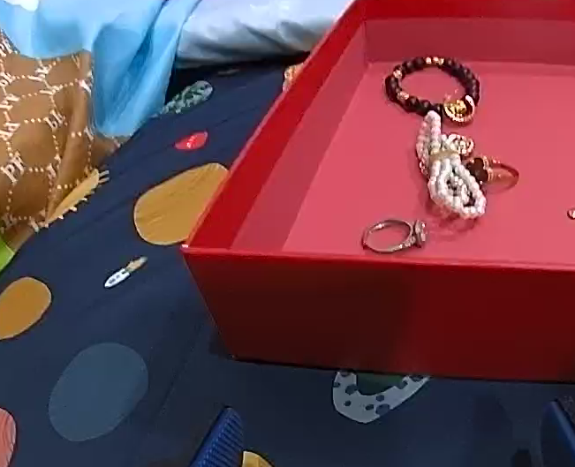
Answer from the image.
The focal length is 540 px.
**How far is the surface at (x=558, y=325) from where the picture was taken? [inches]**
about 4.9 in

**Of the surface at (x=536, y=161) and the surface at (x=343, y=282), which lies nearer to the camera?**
the surface at (x=343, y=282)

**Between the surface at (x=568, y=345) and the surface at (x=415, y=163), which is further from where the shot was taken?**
the surface at (x=415, y=163)

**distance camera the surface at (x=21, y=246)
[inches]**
about 10.8 in

